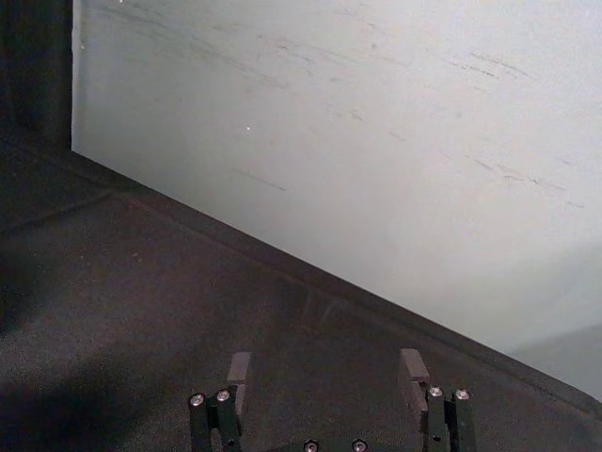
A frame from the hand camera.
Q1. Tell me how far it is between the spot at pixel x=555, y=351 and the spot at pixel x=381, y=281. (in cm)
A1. 34.3 cm

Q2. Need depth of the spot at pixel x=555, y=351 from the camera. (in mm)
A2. 688 mm

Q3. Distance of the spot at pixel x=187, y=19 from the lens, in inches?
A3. 27.1 in

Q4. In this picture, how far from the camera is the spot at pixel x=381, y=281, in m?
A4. 0.751 m

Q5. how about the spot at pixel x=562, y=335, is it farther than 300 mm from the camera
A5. Yes

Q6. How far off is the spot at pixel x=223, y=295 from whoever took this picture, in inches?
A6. 13.8 in

